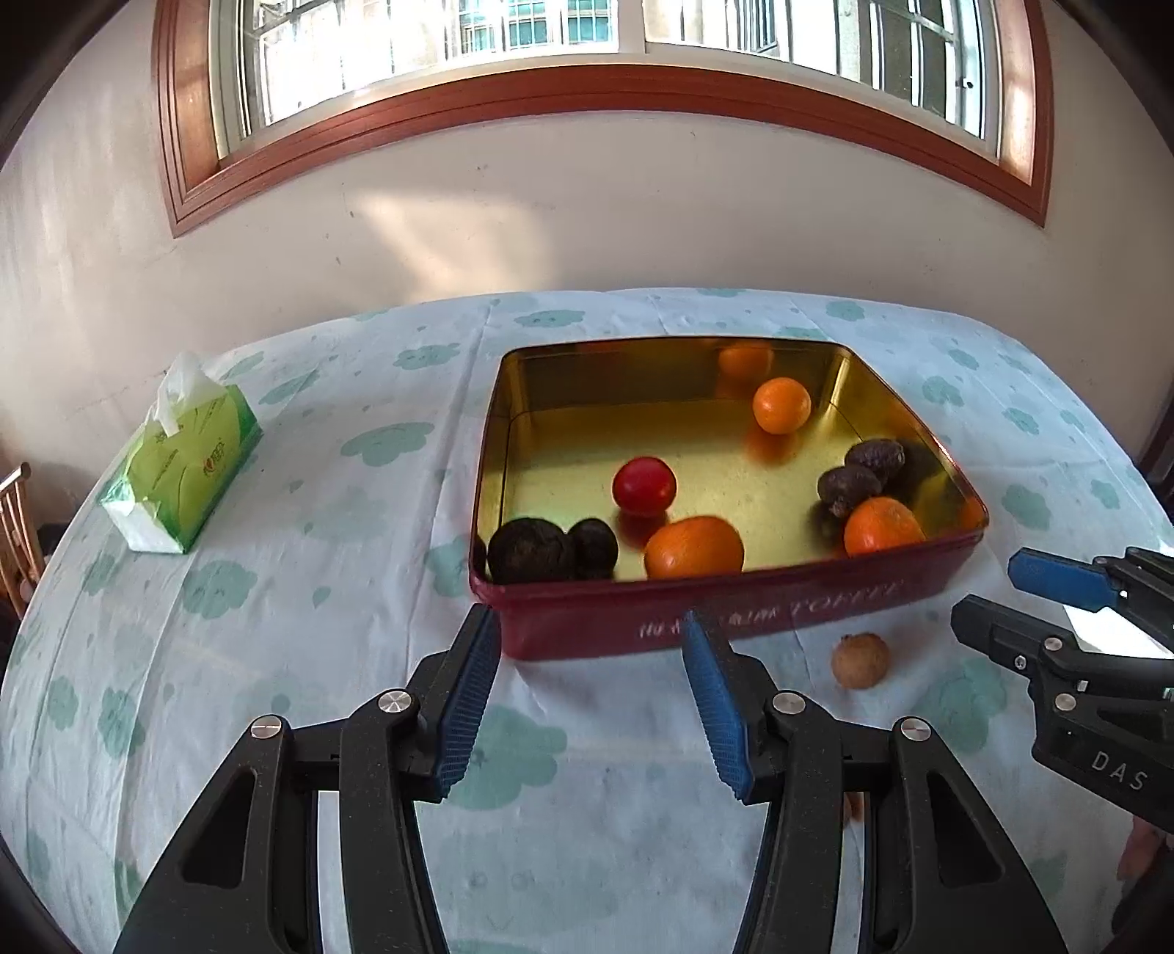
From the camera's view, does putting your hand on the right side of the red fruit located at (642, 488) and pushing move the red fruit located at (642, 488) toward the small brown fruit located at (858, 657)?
no
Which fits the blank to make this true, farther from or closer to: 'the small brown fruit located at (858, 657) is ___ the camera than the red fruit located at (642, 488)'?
closer to
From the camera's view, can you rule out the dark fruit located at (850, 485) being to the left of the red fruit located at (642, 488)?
yes
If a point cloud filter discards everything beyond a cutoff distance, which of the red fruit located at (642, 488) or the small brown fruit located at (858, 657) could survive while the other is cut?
the small brown fruit
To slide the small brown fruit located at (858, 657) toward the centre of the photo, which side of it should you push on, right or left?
right
